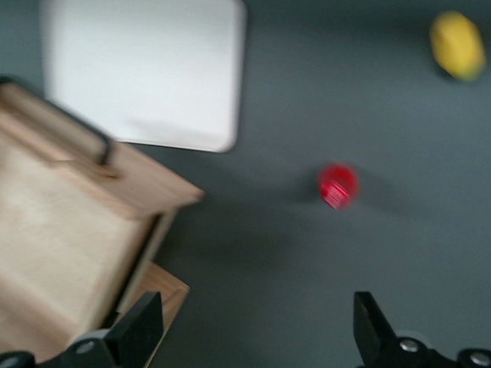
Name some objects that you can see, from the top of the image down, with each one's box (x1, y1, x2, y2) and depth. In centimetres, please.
1. yellow lemon: [430, 11, 486, 80]; 45.1 cm
2. red bottle cap: [317, 164, 359, 210]; 40.7 cm

